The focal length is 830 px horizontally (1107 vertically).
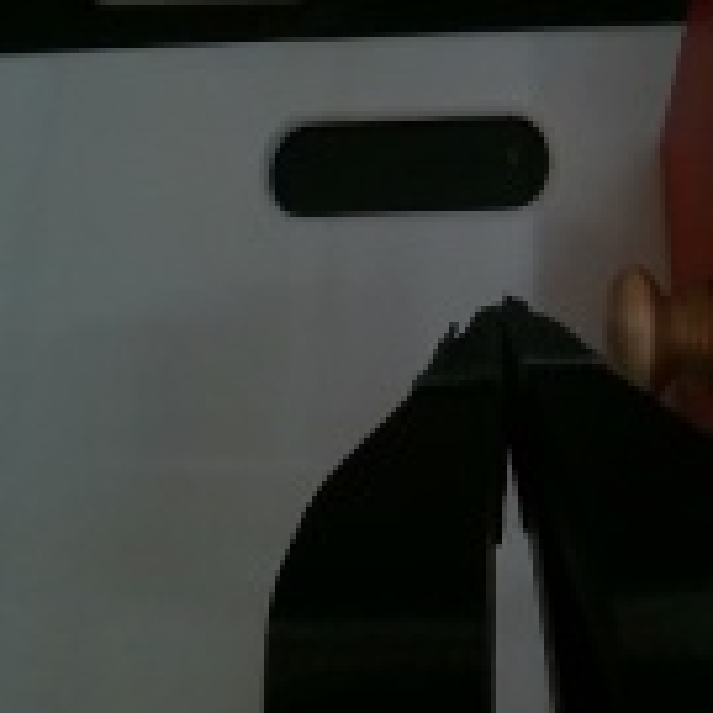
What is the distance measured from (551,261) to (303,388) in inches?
2.97

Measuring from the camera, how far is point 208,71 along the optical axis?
264mm

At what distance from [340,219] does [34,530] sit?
10.6cm

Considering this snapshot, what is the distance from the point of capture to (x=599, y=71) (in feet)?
0.793

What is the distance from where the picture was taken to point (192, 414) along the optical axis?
24.2cm

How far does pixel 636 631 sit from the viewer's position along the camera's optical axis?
71 millimetres

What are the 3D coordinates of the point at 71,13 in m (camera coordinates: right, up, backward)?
(-0.094, 0.085, -0.278)

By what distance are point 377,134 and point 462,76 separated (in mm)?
29

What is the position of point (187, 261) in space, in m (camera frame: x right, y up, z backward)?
(-0.049, 0.022, -0.252)

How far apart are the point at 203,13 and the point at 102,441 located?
10.7 cm

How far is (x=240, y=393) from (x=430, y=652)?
0.567ft

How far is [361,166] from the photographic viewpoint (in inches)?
9.81

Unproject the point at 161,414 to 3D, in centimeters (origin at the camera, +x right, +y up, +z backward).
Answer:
(-5.4, -1.2, -24.4)

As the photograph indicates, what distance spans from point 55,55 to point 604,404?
22.8cm

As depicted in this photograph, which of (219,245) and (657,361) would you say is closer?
(657,361)

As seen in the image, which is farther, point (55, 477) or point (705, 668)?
point (55, 477)

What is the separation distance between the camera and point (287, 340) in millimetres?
242

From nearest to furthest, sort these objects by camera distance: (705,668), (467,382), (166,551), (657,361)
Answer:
1. (705,668)
2. (467,382)
3. (657,361)
4. (166,551)

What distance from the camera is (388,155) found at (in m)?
0.249

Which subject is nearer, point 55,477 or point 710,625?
point 710,625

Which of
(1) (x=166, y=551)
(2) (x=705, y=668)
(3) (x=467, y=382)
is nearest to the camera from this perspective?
(2) (x=705, y=668)

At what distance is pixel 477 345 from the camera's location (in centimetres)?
12.1

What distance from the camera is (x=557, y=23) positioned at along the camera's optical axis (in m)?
0.250
